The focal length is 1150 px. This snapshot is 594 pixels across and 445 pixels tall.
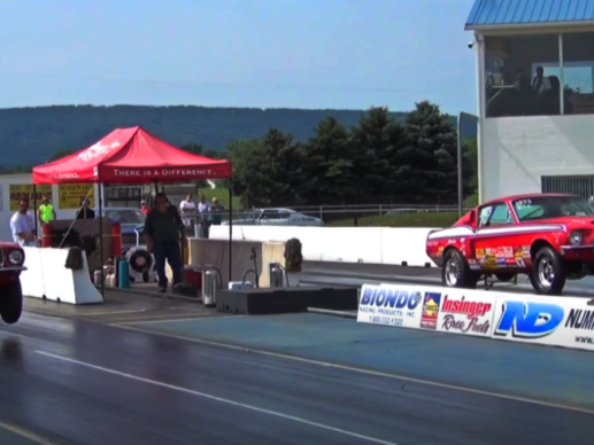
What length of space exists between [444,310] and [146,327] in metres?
4.29

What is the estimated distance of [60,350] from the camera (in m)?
14.0

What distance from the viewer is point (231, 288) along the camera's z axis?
62.0 feet

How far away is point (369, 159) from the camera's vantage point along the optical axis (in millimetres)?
76975

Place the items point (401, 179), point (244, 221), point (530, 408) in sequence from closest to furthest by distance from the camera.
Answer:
point (530, 408) → point (244, 221) → point (401, 179)

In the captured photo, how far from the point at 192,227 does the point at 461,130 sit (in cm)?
811

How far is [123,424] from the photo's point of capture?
9.23 m

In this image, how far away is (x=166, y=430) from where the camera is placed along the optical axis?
29.6 feet

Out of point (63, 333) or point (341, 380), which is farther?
point (63, 333)

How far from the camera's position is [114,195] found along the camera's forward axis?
57.6 m

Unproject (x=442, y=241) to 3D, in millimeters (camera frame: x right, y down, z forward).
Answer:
(2687, 349, 21236)

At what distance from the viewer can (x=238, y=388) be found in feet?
36.6

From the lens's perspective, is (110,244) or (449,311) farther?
(110,244)

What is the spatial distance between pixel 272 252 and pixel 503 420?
10.9 m

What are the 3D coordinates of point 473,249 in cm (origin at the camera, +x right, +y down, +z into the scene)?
(311, 48, 2030)

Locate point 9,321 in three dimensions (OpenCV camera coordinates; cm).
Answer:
(-413, 143, 1636)

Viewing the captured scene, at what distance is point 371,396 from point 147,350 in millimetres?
4214

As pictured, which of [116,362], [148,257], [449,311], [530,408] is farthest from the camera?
[148,257]

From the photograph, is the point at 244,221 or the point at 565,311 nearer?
the point at 565,311

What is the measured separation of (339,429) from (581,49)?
2593cm

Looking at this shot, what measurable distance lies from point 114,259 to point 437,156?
5732 centimetres

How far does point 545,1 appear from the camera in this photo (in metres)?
33.3

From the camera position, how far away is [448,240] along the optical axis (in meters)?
21.0
